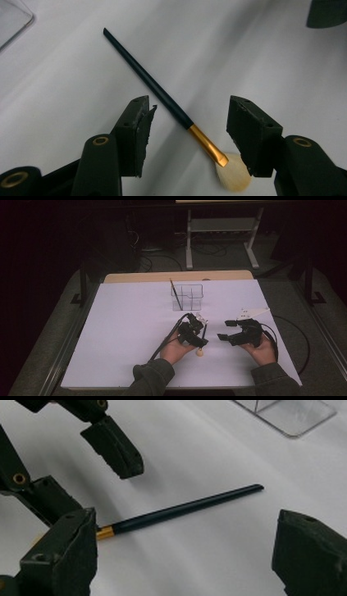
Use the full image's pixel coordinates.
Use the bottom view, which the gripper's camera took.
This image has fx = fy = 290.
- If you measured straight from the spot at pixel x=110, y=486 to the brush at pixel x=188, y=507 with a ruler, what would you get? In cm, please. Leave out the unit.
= 6.5
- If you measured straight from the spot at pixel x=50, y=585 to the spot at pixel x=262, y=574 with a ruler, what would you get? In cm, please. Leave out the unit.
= 13.6
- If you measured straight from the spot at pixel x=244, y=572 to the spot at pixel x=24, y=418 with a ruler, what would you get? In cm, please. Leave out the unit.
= 25.7
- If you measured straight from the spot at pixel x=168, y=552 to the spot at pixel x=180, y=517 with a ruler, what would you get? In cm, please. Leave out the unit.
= 2.7
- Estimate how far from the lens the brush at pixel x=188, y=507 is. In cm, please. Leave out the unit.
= 19.9
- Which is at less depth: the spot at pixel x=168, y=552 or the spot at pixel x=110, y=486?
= spot at pixel x=168, y=552
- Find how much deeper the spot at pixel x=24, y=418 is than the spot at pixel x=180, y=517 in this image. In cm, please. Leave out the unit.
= 8.6
